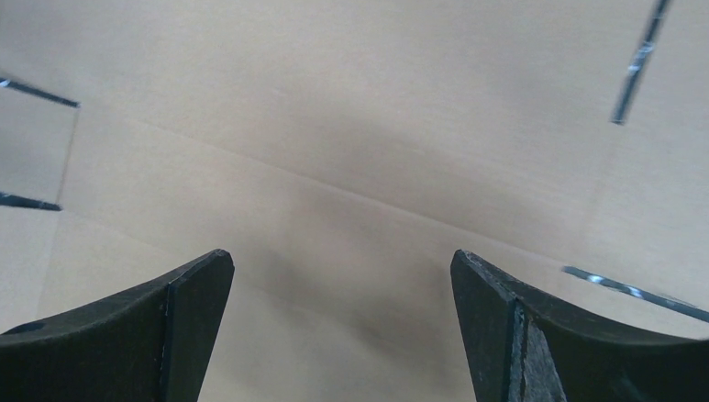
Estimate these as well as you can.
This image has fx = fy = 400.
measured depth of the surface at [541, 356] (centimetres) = 7.8
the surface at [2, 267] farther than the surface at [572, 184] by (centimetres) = 7.3
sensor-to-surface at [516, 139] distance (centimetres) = 16.6
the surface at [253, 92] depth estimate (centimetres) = 19.4
